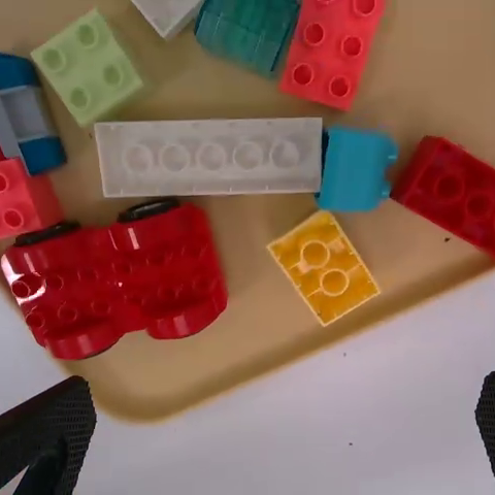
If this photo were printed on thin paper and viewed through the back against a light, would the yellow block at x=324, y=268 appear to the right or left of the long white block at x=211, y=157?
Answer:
Left.
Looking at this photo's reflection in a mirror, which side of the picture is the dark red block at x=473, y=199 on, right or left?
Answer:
Left.
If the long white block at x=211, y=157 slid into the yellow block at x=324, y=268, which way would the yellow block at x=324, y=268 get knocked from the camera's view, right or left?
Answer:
Right.
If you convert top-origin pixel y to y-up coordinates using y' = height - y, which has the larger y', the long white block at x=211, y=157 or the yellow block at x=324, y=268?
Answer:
The long white block.
